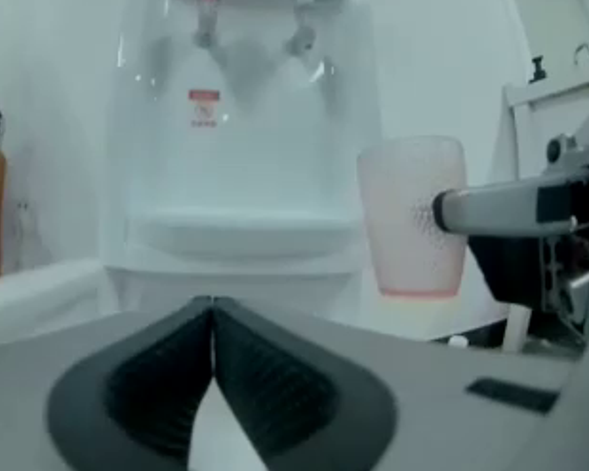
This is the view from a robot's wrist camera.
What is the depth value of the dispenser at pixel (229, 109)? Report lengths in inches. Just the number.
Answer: 10.0
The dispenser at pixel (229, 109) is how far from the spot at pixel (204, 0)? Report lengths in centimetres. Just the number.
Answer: 11.2
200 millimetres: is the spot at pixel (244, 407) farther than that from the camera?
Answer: No.
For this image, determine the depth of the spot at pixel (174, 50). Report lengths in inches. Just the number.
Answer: 8.7
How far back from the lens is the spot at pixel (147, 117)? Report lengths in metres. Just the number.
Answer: 0.228
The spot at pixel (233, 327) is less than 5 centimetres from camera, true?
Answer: No.
